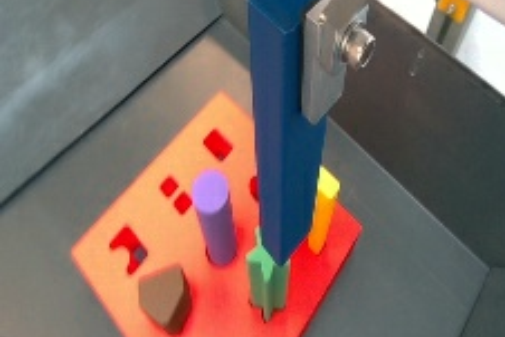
Prompt: Turn the photo upside down with a half-turn. Is the purple cylinder at (211, 197) then to the left or right of the yellow-orange block at (329, 188)?
A) right
B) left
Response: A

Prompt: If the yellow-orange block at (329, 188) and the purple cylinder at (211, 197) traded places, would the purple cylinder at (211, 197) end up to the right or left of the yellow-orange block at (329, 188)?
A) right
B) left
Response: A

